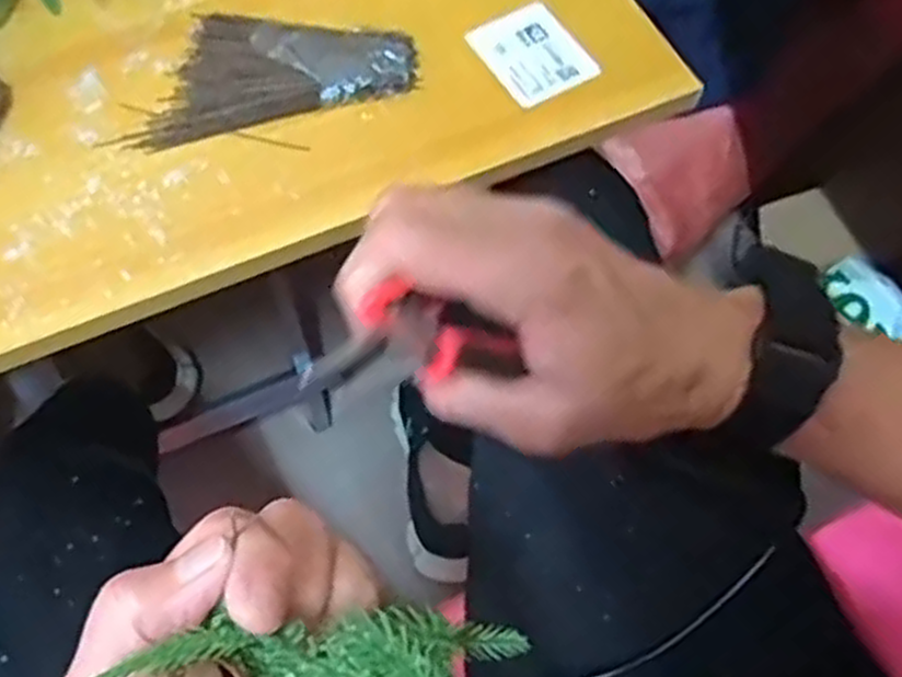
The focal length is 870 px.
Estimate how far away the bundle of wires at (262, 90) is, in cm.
45.2
